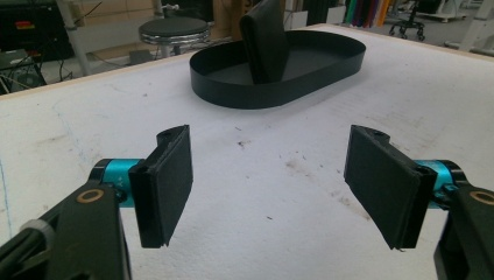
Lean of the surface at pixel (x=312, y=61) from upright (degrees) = 90
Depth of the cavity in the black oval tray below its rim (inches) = 1.1
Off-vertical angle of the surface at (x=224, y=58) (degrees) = 18
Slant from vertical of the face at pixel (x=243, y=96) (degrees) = 4
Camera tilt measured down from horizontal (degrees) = 36
